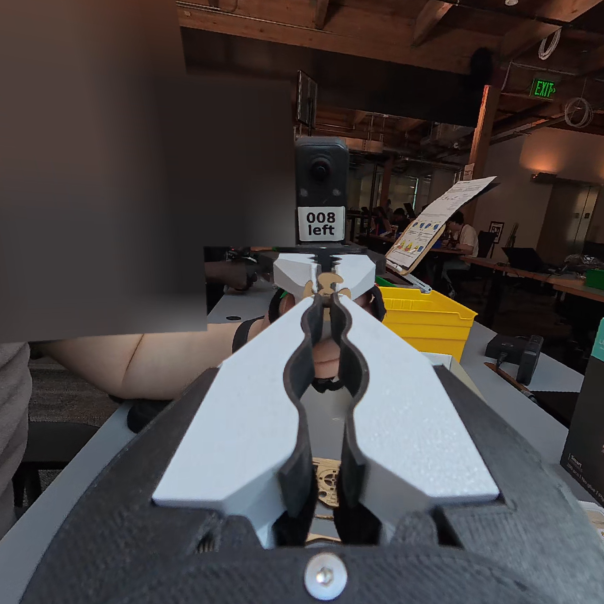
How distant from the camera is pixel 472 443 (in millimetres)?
69

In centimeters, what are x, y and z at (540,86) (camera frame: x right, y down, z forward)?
(327.6, -287.8, 484.0)

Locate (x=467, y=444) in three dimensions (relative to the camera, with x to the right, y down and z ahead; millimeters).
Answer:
(34, 30, 69)

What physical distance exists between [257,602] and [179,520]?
21mm

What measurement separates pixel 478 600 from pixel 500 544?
0.041ft

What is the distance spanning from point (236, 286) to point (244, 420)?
1064 mm

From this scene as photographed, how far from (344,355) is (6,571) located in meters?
0.299

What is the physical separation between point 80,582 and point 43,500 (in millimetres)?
330

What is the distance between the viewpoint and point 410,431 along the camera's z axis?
0.073m

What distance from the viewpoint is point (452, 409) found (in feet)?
0.254

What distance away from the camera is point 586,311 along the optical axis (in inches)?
80.59

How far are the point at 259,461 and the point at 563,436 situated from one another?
50.9 centimetres

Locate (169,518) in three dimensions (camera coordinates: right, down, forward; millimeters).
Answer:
(-22, 38, 60)

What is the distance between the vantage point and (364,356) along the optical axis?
97 millimetres

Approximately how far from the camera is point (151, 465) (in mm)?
70

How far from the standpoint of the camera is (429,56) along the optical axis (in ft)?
15.807

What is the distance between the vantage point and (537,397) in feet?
1.698

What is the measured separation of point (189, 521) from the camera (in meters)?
0.060
